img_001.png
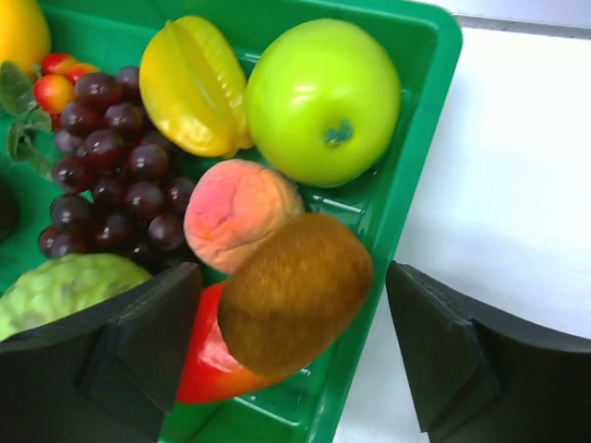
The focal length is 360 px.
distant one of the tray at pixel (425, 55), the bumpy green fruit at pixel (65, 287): the tray
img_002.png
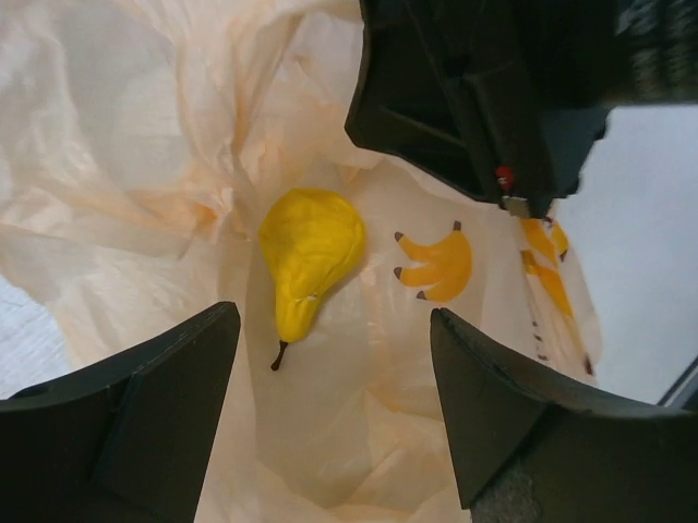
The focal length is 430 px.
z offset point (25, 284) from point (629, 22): 19.4cm
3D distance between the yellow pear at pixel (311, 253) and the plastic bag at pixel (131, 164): 13.3cm
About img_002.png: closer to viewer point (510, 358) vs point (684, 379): point (510, 358)
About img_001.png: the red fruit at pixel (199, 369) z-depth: 17.4cm
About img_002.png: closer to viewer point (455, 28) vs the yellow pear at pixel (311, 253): point (455, 28)
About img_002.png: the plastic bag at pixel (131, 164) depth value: 27.3cm
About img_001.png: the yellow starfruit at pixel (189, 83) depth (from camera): 20.2cm
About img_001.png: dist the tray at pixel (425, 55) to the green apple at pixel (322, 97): 6.3cm
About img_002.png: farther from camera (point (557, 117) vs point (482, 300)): point (482, 300)
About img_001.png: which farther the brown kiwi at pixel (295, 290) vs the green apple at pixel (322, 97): the green apple
